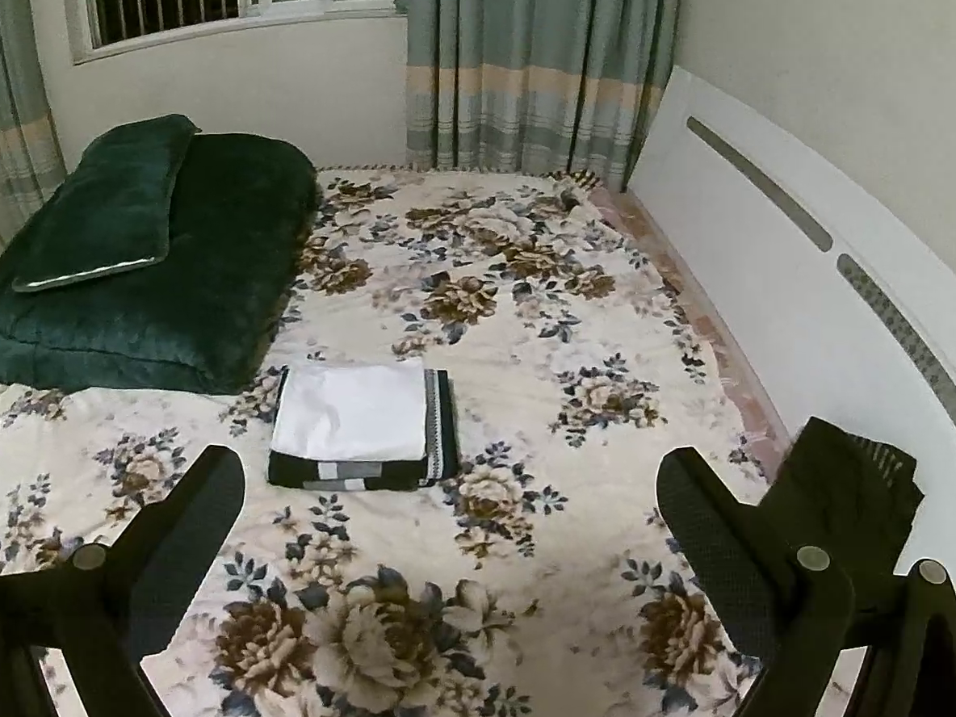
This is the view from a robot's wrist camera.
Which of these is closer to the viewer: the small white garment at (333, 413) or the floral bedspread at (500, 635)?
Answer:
floral bedspread
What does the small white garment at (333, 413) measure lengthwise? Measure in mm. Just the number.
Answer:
230
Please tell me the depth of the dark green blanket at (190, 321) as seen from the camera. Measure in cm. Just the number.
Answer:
81.3
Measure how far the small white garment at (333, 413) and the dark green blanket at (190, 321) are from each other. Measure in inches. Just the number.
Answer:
13.1
